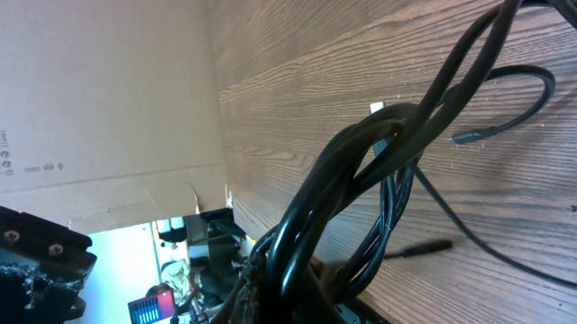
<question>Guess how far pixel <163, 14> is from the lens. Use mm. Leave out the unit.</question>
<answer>850</answer>
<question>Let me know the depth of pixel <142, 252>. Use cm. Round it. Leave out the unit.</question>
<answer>391</answer>
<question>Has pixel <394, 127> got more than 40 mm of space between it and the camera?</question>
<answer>Yes.</answer>
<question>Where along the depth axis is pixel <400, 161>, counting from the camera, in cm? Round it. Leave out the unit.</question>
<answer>8</answer>
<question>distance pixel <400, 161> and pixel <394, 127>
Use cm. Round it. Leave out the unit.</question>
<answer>1</answer>
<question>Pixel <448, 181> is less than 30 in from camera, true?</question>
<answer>Yes.</answer>
